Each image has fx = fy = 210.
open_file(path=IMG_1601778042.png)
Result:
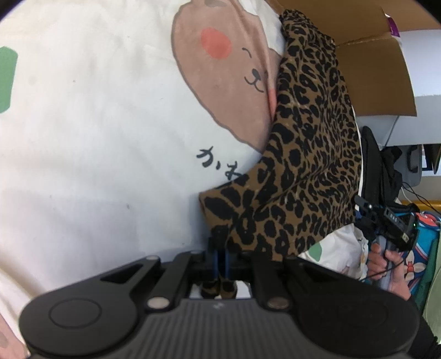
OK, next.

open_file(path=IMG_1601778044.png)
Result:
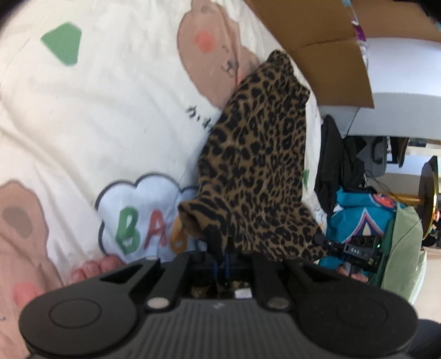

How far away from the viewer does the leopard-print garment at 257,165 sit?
About 0.313 m.
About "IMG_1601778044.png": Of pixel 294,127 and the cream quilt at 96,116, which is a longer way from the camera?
Pixel 294,127.
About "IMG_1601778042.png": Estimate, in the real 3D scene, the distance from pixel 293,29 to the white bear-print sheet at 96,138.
About 0.307 m.
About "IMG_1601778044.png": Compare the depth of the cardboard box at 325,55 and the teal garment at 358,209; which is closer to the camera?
The cardboard box.
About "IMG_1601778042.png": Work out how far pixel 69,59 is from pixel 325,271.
About 0.194 m.
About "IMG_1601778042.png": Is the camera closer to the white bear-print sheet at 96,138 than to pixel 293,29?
Yes.
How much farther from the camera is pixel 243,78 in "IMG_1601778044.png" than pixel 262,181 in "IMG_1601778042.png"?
0.115 m.
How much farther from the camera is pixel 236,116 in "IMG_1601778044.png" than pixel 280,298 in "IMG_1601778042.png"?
0.191 m.
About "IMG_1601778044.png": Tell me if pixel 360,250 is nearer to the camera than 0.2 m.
No.
